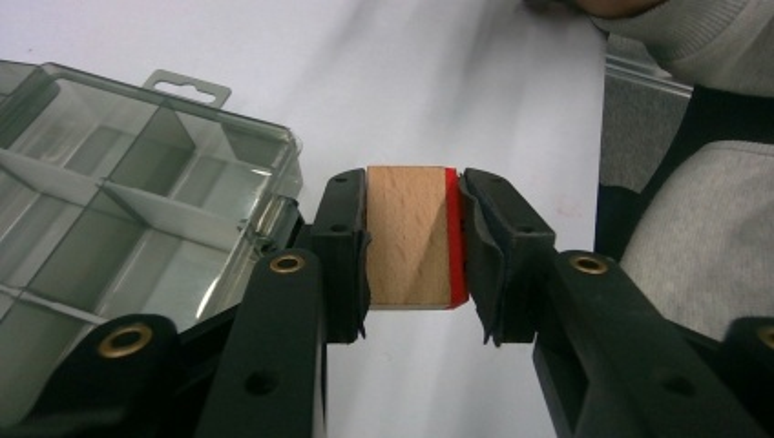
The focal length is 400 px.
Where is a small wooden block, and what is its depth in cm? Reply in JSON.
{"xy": [411, 205], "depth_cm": 9.5}
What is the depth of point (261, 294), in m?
0.07
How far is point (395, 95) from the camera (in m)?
0.24
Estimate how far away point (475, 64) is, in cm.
25.6
